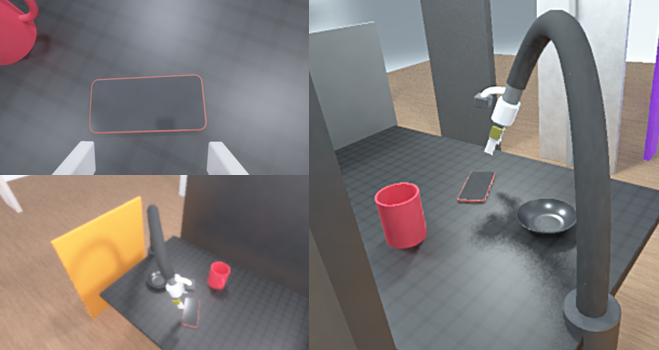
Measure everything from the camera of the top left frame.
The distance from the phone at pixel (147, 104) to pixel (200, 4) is 0.172 metres.
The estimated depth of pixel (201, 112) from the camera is 0.204 metres.
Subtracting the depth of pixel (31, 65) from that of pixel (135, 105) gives -0.032 metres.
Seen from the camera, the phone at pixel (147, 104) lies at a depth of 0.210 metres.
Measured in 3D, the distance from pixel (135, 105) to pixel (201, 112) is 0.085 metres.
